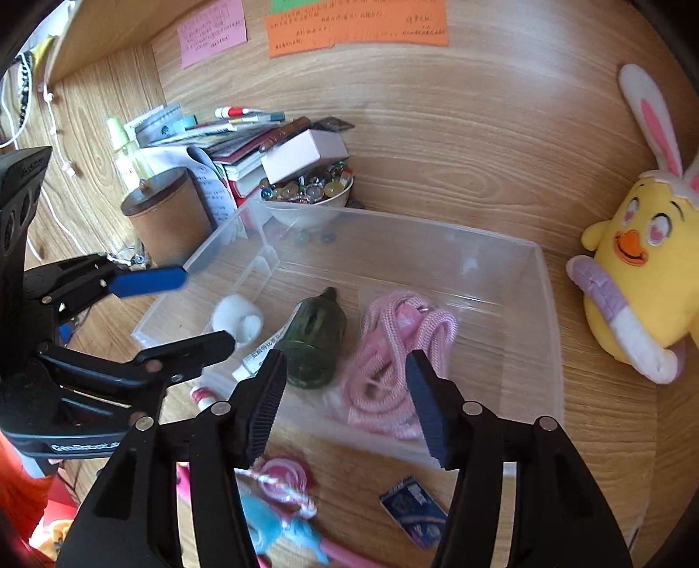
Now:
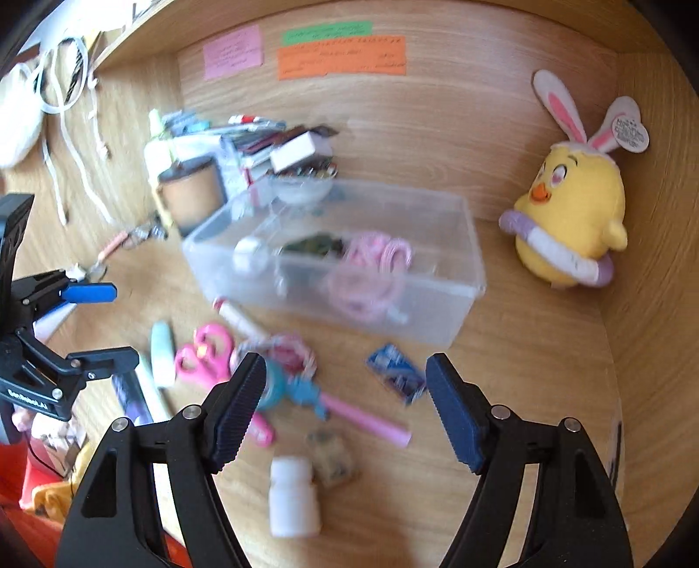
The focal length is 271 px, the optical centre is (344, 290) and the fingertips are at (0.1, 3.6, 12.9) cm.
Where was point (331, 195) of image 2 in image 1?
[345, 219]
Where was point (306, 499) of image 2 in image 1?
out of view
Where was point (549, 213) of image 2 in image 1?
[641, 284]
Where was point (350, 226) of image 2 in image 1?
[372, 267]
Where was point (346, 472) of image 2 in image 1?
out of view
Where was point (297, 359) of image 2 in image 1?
[292, 497]
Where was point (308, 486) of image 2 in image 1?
out of view
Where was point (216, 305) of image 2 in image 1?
[195, 396]
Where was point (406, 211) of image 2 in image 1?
[450, 251]
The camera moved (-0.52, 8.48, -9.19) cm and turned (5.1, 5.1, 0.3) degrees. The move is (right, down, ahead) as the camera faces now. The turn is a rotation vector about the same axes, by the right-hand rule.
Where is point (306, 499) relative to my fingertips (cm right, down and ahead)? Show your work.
Same point in image 1: out of view, so can't triangulate
Depth by eye ≈ 11.8 cm
Right of the camera ≈ -2.1 cm
Down from the camera ≈ 11.8 cm
Offset = (right, down, depth) - fingertips = (-2.1, 11.8, 11.8) - (0.1, 3.6, 12.9) = (-2.2, 8.2, -1.1) cm
Between the fingers? no
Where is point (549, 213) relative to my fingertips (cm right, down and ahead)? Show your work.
Same point in image 1: (641, 284)
Lens distortion: too large to triangulate
Depth by eye ≈ 21.3 cm
Right of the camera ≈ 21.4 cm
Down from the camera ≈ -8.1 cm
Offset = (right, down, depth) - fingertips = (21.4, -8.1, 21.3) - (0.1, 3.6, 12.9) = (21.3, -11.7, 8.4) cm
Between the fingers? no
